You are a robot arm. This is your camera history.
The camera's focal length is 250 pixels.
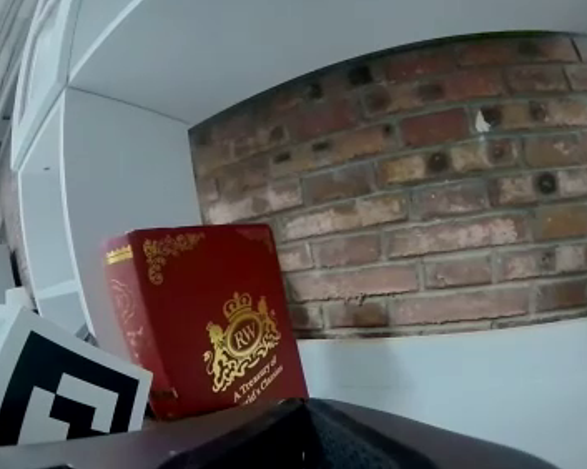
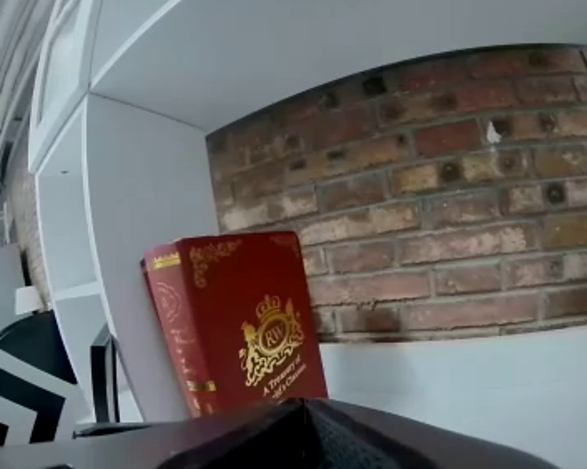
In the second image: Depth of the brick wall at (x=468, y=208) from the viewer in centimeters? 36.1
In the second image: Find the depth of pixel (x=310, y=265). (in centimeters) 48.1
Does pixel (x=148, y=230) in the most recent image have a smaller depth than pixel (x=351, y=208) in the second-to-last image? yes
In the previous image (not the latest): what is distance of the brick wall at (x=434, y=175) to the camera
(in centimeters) 37.0
